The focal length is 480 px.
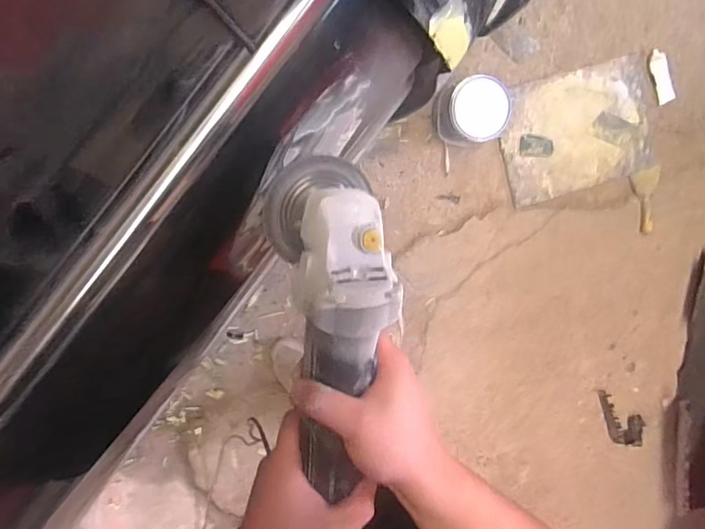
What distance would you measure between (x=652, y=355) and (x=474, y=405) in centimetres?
59.0

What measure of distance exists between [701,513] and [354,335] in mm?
1932

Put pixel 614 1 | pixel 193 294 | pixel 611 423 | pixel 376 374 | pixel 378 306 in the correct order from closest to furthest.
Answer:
pixel 378 306
pixel 376 374
pixel 193 294
pixel 614 1
pixel 611 423

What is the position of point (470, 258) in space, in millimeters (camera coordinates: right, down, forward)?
(342, -19, 1377)

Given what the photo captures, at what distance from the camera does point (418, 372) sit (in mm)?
1394

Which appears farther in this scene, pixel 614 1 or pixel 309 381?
pixel 614 1

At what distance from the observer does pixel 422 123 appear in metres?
1.307

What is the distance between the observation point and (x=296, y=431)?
39.2 cm

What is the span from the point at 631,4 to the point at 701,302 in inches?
35.68

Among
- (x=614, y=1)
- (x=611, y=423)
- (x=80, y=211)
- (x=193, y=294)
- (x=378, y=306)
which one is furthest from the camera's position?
(x=611, y=423)

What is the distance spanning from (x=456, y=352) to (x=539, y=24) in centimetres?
94.8

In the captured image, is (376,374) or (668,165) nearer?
(376,374)

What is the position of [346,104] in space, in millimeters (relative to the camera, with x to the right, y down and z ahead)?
(-4, -125, 377)

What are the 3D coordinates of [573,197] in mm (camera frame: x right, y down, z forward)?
(661, -201, 1402)

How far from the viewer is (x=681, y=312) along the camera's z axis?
57.05 inches

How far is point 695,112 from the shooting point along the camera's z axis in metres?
1.375

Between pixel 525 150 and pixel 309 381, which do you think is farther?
pixel 525 150

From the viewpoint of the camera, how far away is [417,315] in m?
1.384

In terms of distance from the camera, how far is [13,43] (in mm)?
189

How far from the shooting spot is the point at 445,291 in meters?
1.383

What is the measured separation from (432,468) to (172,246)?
1.625ft

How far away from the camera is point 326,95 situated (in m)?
0.355

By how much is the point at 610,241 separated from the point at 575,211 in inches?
5.54
